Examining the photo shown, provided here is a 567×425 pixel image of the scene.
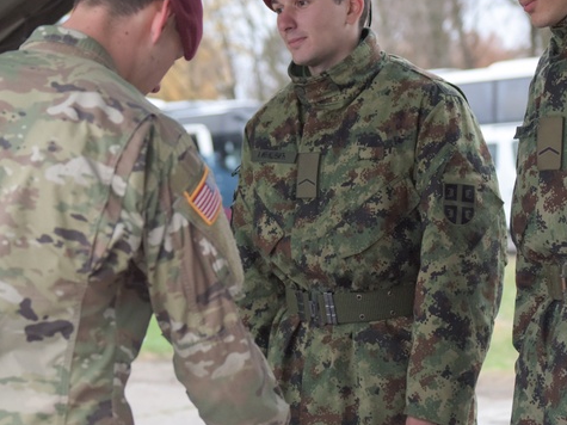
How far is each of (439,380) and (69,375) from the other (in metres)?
1.30

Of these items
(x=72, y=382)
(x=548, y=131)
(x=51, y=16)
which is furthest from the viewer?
(x=51, y=16)

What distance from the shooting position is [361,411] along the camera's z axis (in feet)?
9.64

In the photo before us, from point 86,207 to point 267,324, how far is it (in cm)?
148

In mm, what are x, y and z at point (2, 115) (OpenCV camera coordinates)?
(-410, -142, 1798)

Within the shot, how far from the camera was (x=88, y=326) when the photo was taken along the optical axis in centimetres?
178

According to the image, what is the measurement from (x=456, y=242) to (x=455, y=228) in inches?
1.3

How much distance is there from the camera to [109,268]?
1.78 meters

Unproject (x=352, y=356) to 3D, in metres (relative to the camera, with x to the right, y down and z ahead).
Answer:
(0.17, 0.35, 2.97)

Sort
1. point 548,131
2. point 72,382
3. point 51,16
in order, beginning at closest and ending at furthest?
point 72,382 < point 548,131 < point 51,16

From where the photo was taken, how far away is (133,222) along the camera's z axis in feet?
5.85

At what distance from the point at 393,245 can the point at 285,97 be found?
541 millimetres

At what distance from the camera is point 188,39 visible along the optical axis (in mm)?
1993

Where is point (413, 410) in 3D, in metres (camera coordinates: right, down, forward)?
(0.30, 0.46, 2.85)

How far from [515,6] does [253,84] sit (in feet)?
18.1

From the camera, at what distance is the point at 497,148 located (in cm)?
1838

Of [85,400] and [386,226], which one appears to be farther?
[386,226]

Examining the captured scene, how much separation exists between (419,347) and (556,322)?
42 cm

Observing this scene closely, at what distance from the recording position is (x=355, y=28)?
314cm

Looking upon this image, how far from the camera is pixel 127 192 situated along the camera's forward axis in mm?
1777

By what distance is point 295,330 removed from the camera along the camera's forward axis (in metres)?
3.10

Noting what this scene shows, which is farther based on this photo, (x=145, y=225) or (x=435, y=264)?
(x=435, y=264)
